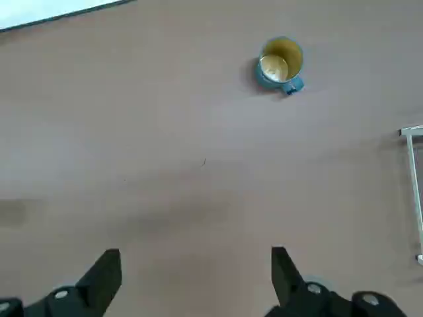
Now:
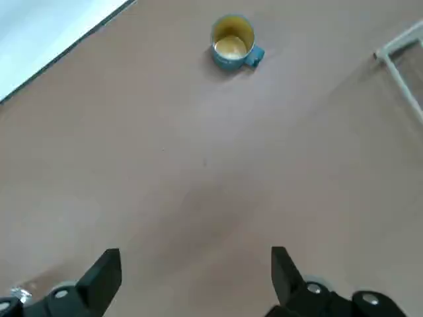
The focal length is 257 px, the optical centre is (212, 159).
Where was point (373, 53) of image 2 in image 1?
[399, 130]
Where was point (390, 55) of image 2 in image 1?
[412, 137]
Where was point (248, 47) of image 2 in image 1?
[290, 74]
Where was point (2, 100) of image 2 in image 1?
[41, 20]
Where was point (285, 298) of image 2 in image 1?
on the gripper
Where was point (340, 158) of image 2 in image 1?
[328, 210]
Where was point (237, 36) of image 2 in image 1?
[284, 60]
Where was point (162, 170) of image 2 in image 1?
[163, 152]
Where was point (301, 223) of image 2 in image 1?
[268, 254]
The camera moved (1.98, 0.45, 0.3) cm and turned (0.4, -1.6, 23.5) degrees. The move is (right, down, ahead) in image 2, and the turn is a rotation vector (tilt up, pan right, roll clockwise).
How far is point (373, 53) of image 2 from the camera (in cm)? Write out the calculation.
Same point in image 1: (399, 130)
Lens distortion: small
With the camera's turn undone = (399, 130) rotated by (-0.4, 1.6, -23.5) degrees = (382, 56)
Disparity in x = 382 - 373 = 9 px, too small to triangulate
Estimated depth: about 54.5 cm
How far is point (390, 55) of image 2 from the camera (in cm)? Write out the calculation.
Same point in image 1: (412, 137)
Lens distortion: small
With the camera's turn undone = (412, 137) rotated by (-0.4, 1.6, -23.5) degrees = (397, 57)
Disparity in x = 397 - 390 = 7 px, too small to triangulate
Estimated depth: about 54.3 cm
